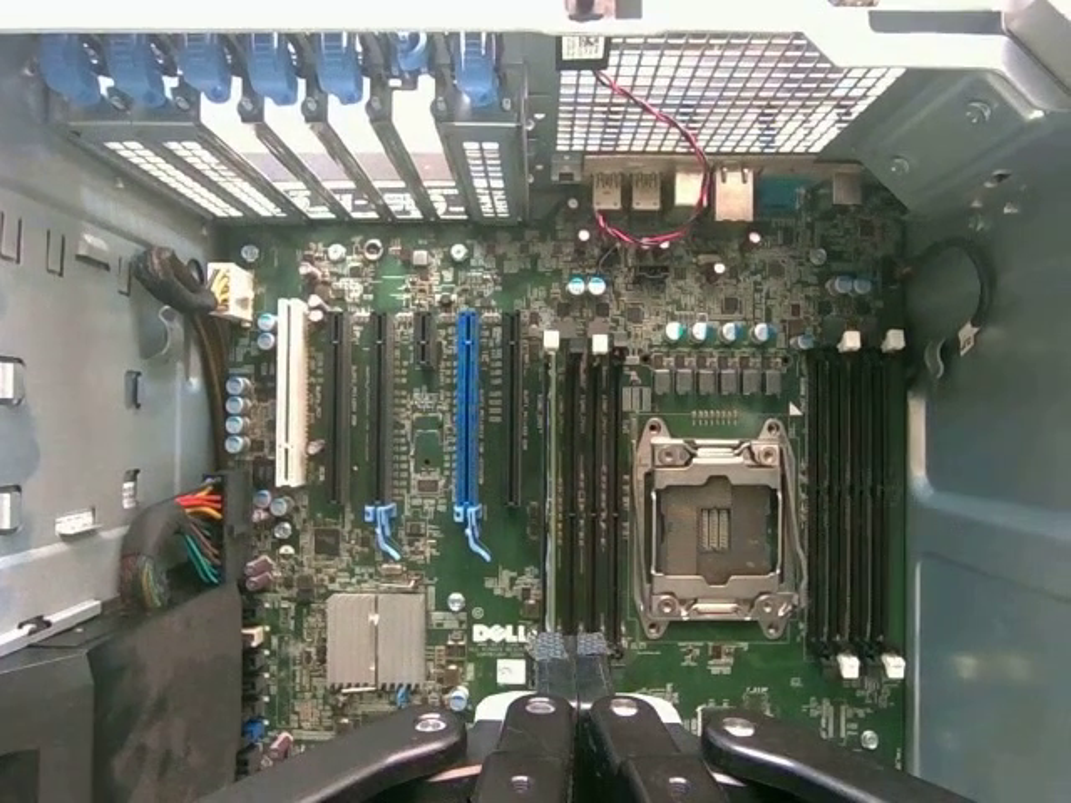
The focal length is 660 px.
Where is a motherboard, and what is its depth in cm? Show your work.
Location: (511, 435)
Edges: (253, 478), (902, 473)
Apparent size = √((902 − 253)² + (478 − 473)²) = 649 px
Physical size ≈ 31.0 cm
Depth = focal length × physical size / apparent size = 660 × 31.0 / 649 = 31.5 cm
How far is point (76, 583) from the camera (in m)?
0.224
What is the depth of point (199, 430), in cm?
30.5
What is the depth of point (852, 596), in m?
0.310
